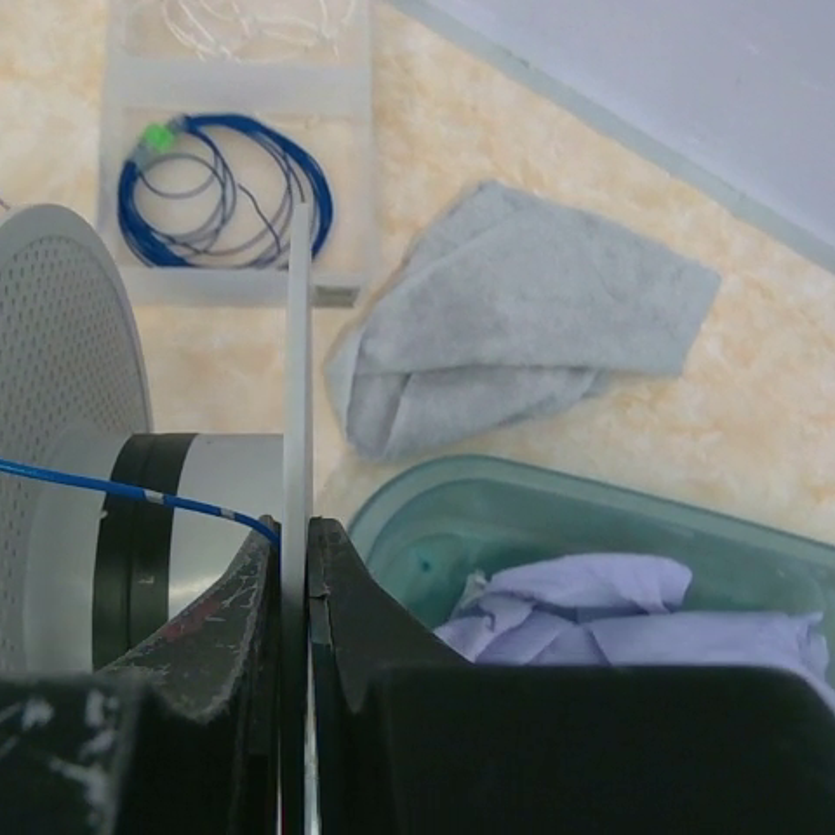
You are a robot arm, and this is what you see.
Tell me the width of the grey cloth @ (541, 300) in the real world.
159 mm

